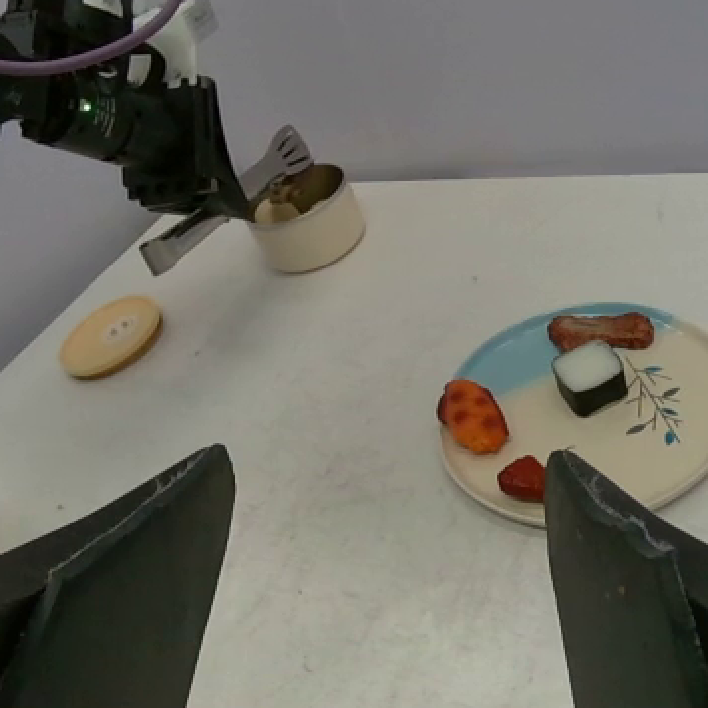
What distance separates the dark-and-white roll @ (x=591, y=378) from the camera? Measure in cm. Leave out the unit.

52.6

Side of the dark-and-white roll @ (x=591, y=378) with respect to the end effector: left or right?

right

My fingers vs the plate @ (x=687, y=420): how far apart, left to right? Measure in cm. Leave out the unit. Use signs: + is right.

18.1

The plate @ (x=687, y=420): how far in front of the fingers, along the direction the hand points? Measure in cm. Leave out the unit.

22.3

